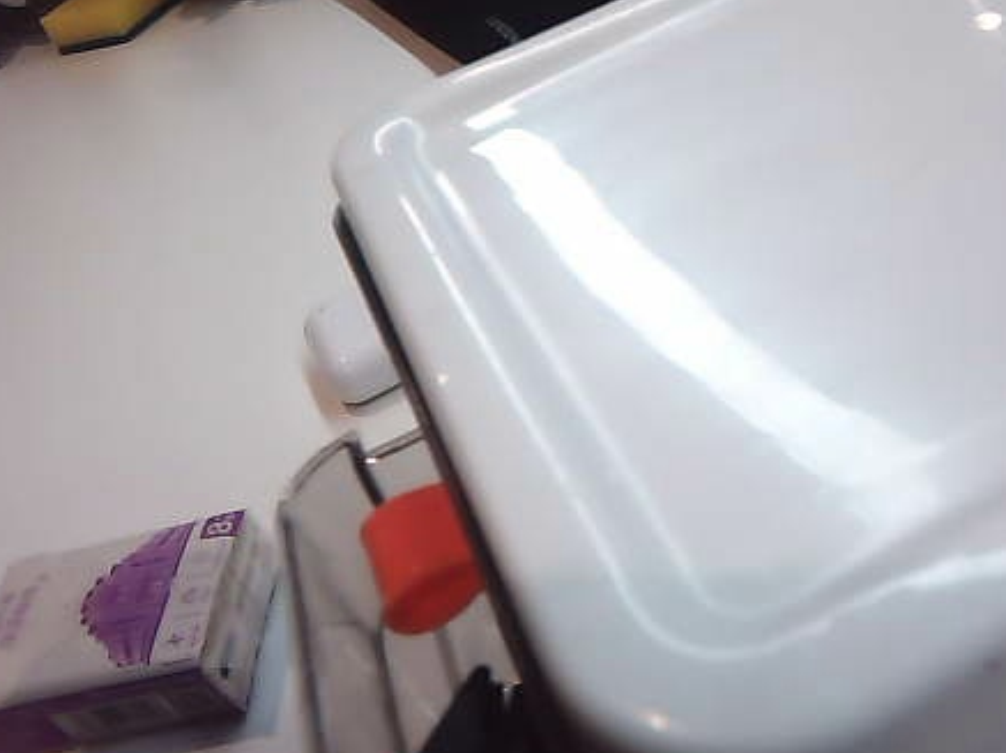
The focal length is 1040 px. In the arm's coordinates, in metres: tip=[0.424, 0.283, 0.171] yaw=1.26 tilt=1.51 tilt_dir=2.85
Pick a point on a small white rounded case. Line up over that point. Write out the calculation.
Small white rounded case: pixel (348, 351)
Spot straight below the gripper: (511, 712)
Error right in the picture ≈ -0.115 m
Error up in the picture ≈ 0.230 m
Picture right, in the arm's axes = (cos(yaw), sin(yaw)) = (cos(1.26), sin(1.26)) = (0.306, 0.952)
Picture up, in the arm's axes = (-sin(yaw), cos(yaw)) = (-0.952, 0.306)
Move = error right × picture right + error up × picture up = -0.115 × (0.306, 0.952) + 0.230 × (-0.952, 0.306) = (-0.254, -0.039) m
New position = tip + move = (0.424, 0.283) + (-0.254, -0.039) = (0.170, 0.244) m
Length of the move = √((-0.254)² + (-0.039)²) = 0.257 m
Lined up before the move (within 0.02 m)? 0.257 ≥ 0.02, so no
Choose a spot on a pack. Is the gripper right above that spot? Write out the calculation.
Pack: pixel (116, 636)
Spot straight below the gripper: (511, 712)
Error right in the picture ≈ -0.149 m
Error up in the picture ≈ 0.113 m
Picture right, in the arm's axes = (cos(yaw), sin(yaw)) = (cos(1.26), sin(1.26)) = (0.306, 0.952)
Picture up, in the arm's axes = (-sin(yaw), cos(yaw)) = (-0.952, 0.306)
Move = error right × picture right + error up × picture up = -0.149 × (0.306, 0.952) + 0.113 × (-0.952, 0.306) = (-0.153, -0.107) m
New position = tip + move = (0.424, 0.283) + (-0.153, -0.107) = (0.271, 0.176) m
Length of the move = √((-0.153)² + (-0.107)²) = 0.187 m
Lined up (within 0.02 m)? 0.187 ≥ 0.02, so no
